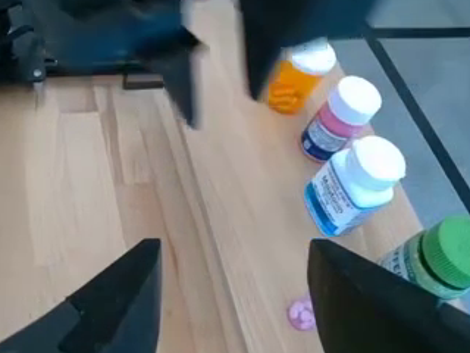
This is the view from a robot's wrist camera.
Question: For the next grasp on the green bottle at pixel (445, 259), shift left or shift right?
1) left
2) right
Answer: 2

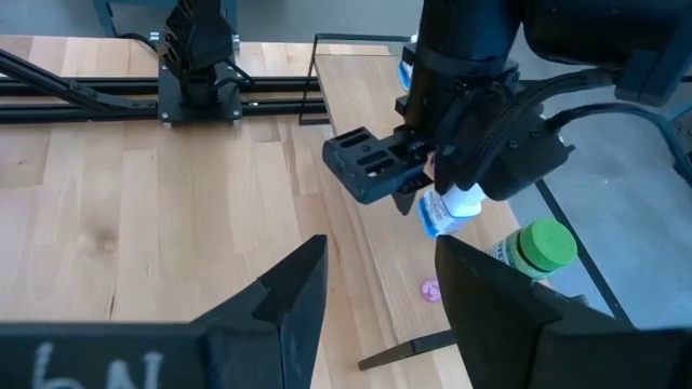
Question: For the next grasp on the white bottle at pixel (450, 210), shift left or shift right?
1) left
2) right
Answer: 2

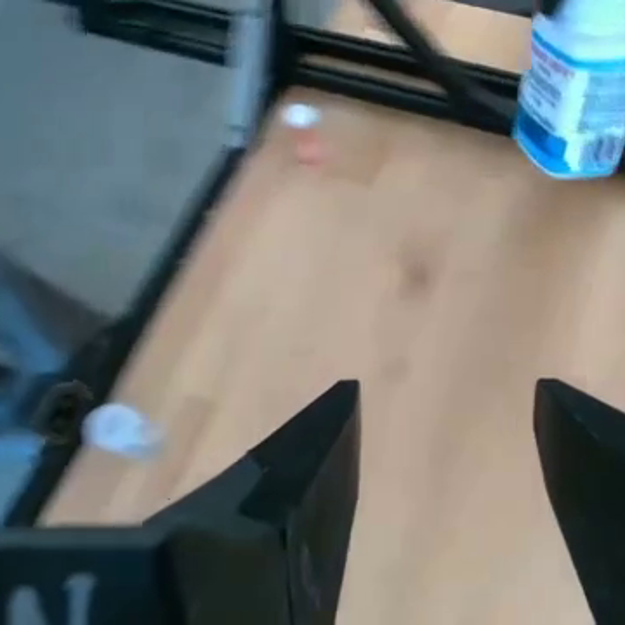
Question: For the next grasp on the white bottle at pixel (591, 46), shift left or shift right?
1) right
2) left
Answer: 1

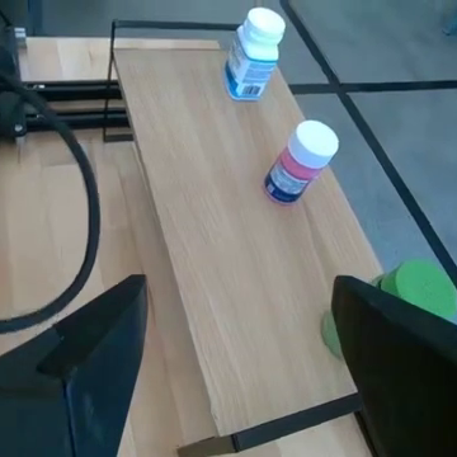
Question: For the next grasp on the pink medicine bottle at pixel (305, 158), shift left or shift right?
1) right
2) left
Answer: 1

